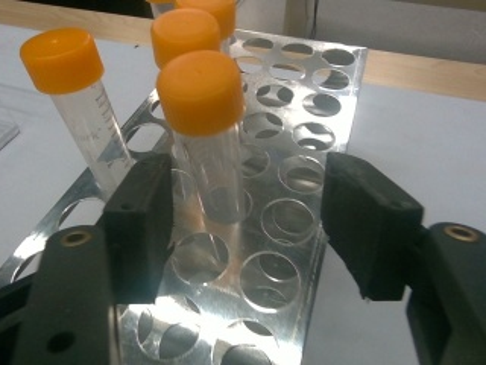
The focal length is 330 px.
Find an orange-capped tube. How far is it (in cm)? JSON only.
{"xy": [186, 31], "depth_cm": 9.5}
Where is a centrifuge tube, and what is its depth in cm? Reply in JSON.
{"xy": [59, 57], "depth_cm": 9.0}
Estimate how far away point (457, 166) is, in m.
0.232
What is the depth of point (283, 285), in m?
0.103
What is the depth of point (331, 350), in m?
0.159
